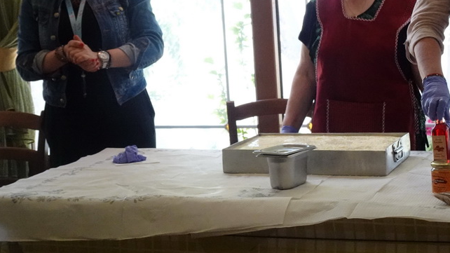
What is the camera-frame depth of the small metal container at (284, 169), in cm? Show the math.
Edge pixels: (254, 152), (309, 152)
Real size across the view: about 11.8 cm
Apparent size = 309 - 254 = 55 px
Focal length: about 690 px
Depth = focal length * real size / apparent size = 690 * 11.8 / 55 = 148.0 cm
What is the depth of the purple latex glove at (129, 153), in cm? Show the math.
Edge pixels: (112, 161), (146, 157)
Real size across the view: about 9.5 cm
Apparent size = sqrt((146 - 112)^2 + (161 - 157)^2) = 34 px
Depth = focal length * real size / apparent size = 690 * 9.5 / 34 = 192.8 cm
